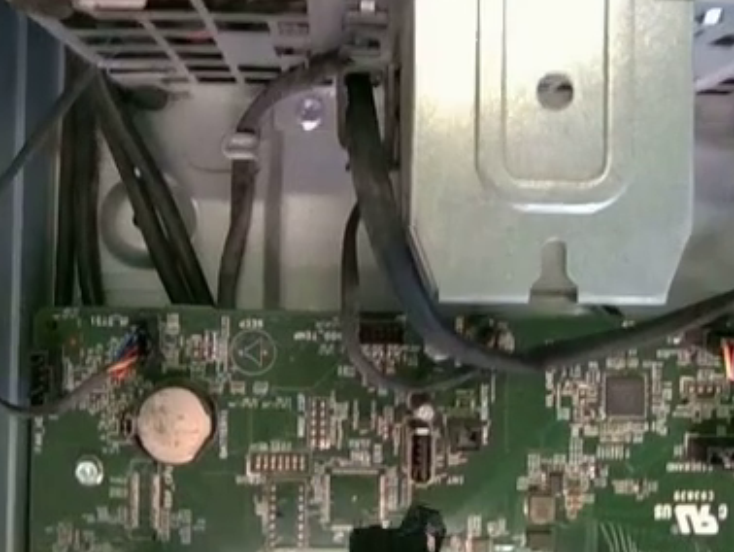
The range from the camera to the spot at (674, 32) is 13.1 centimeters.
Measured in 3D, the distance from the coin battery at (173, 426) to the drive cage at (550, 51) is 13.6 centimeters.
For the drive cage at (550, 51) versus the coin battery at (173, 426), closer to the camera is the drive cage.
Measured point to point, the spot at (667, 257) and the spot at (583, 376) are 9.0 centimeters apart.
The spot at (334, 506) lies at a distance from the spot at (152, 360) of about 6.4 centimeters.
